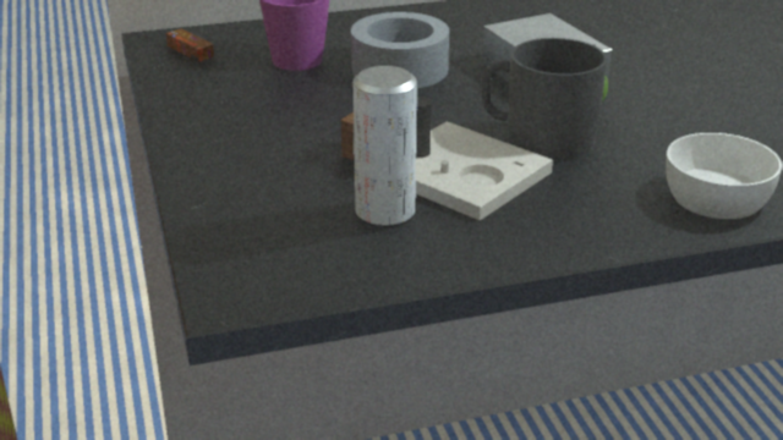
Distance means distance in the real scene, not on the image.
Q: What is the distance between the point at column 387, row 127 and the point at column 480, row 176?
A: 15.5 centimetres
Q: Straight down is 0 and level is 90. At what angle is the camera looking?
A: 59°
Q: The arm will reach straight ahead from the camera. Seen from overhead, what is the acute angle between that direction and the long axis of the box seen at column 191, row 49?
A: 43°
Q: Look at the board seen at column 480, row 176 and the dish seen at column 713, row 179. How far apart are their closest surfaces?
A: 10.6 centimetres
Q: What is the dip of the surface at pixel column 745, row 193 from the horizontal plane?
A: 86°
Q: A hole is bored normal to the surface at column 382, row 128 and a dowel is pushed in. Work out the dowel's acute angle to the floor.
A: 0°
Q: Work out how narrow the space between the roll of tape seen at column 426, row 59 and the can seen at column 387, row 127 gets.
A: 24.0 centimetres
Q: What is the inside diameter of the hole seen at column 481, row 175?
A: 4.2 centimetres
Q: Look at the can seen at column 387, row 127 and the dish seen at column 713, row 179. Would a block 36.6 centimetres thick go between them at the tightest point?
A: no
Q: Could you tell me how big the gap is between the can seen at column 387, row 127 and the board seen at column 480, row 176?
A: 2.0 centimetres
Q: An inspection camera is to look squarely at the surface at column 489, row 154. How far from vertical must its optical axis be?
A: 0°
